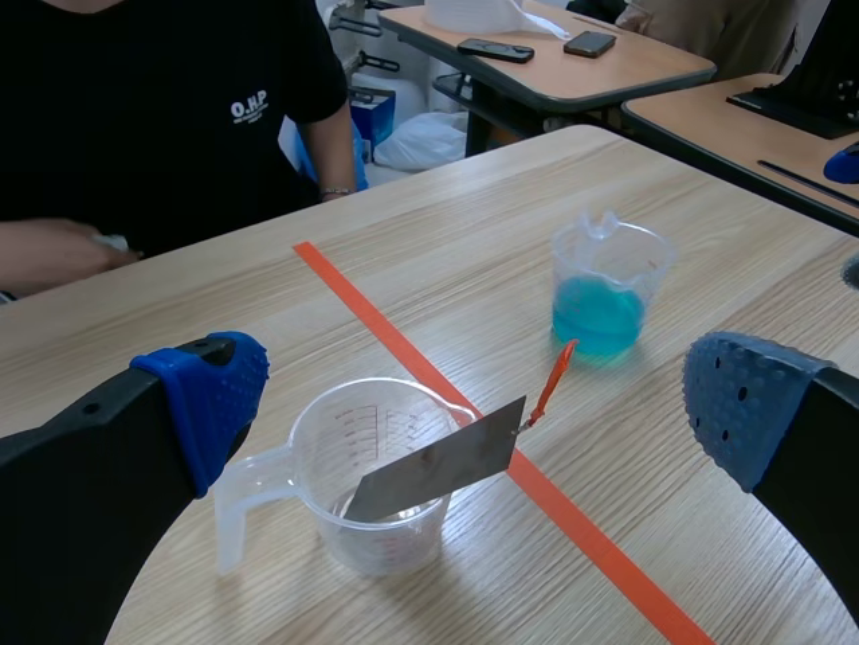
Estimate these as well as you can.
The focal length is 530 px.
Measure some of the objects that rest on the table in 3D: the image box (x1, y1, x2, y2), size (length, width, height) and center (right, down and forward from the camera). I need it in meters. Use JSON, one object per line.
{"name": "clear plastic measuring cup", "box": [215, 378, 475, 575], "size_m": [0.131, 0.091, 0.086], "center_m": [-0.048, 0.095, 0.307]}

